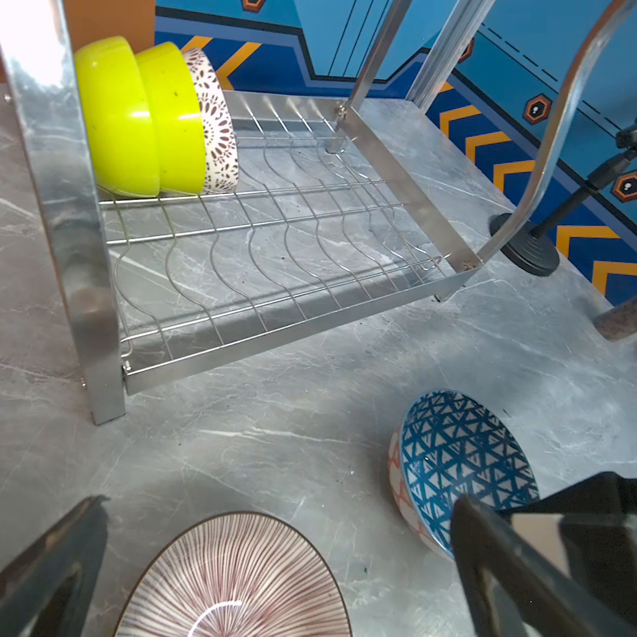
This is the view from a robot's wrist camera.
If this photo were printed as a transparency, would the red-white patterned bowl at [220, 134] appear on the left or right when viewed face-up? left
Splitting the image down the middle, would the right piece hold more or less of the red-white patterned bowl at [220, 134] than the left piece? less
